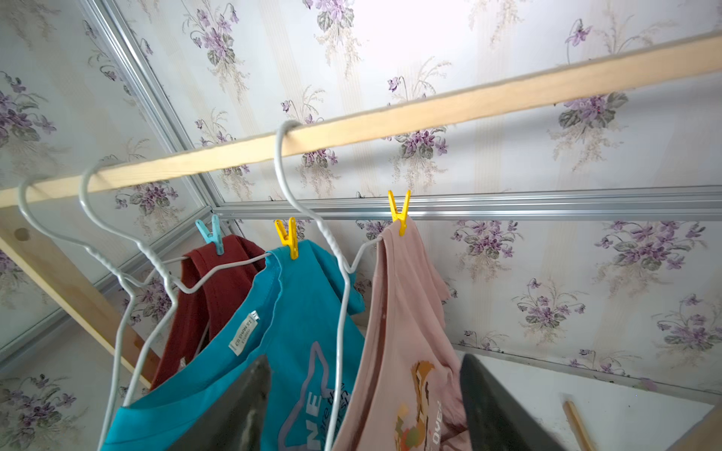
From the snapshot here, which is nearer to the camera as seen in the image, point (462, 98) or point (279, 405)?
point (462, 98)

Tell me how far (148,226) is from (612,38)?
835mm

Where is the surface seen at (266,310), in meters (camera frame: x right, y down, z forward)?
(-0.114, 0.094, 0.297)

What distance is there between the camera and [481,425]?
78 millimetres

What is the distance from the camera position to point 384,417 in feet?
0.748

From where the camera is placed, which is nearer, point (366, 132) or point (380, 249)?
point (366, 132)

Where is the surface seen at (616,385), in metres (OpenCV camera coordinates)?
(0.501, 0.300, 0.500)

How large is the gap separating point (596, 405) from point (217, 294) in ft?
2.286

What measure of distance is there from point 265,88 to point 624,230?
65.1 cm

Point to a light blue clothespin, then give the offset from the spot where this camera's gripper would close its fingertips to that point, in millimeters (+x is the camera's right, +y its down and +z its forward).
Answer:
(219,244), offset (-209, -22, 270)

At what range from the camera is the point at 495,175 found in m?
0.424

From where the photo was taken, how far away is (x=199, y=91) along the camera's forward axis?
1.707 feet

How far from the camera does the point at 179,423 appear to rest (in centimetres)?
19.0

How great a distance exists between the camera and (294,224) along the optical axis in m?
0.347

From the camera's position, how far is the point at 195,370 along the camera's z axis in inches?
8.48

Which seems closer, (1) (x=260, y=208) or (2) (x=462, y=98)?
(2) (x=462, y=98)

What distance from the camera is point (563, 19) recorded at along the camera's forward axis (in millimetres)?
304

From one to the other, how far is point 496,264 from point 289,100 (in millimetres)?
501
